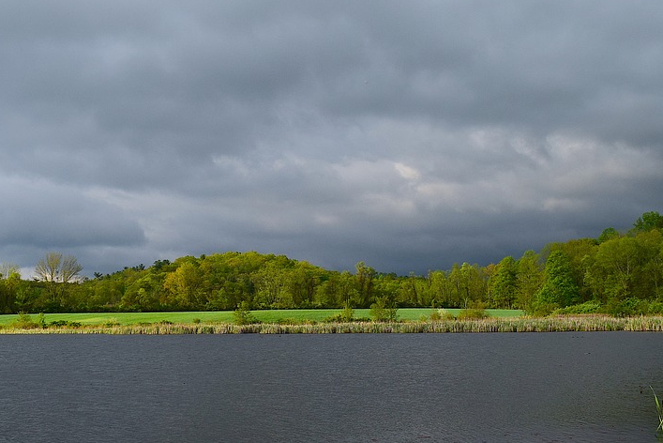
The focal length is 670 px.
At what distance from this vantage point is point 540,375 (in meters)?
36.0

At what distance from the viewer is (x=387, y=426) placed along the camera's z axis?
22318 mm

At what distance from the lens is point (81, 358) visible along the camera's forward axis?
50.1 m

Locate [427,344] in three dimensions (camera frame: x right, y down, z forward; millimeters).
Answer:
(8093, 10700, 60061)

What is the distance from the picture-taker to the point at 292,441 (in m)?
20.0

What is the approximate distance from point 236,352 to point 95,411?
2905 cm

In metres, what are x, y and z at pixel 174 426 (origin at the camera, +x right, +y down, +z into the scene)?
(-5.27, 6.86, 22.37)

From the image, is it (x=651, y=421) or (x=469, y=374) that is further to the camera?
(x=469, y=374)

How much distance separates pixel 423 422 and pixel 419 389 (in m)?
8.39

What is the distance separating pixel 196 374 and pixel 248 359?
949 centimetres

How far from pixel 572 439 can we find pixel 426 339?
159ft

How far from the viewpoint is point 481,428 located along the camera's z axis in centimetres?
2201

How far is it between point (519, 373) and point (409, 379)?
21.7ft

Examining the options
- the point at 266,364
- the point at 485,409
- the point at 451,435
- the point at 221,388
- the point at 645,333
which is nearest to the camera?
the point at 451,435

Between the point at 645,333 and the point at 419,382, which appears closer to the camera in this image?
the point at 419,382

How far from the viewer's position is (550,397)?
2842 cm

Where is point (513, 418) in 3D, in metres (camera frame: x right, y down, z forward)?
(6.07, 6.66, 23.88)

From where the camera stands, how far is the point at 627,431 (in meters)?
21.4

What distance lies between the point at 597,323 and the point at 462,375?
48812 mm

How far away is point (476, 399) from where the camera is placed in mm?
28010

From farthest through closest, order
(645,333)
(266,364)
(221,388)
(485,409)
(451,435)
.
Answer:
(645,333) > (266,364) > (221,388) > (485,409) > (451,435)

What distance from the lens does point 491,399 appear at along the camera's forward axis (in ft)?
91.9
